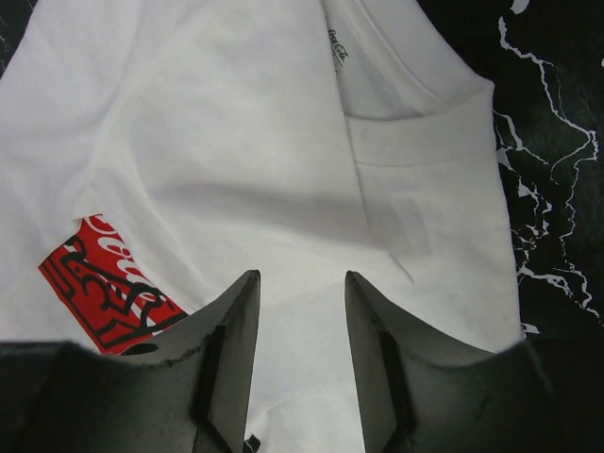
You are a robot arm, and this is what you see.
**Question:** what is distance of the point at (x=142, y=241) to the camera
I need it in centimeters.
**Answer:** 28.7 cm

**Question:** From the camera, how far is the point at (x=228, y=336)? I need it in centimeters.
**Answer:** 9.0 cm

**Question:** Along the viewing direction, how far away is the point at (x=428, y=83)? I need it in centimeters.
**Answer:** 17.3 cm

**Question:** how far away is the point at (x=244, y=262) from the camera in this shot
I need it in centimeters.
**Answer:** 26.2 cm

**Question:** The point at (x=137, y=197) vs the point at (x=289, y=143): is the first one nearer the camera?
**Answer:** no

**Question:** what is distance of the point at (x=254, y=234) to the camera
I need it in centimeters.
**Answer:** 24.7 cm

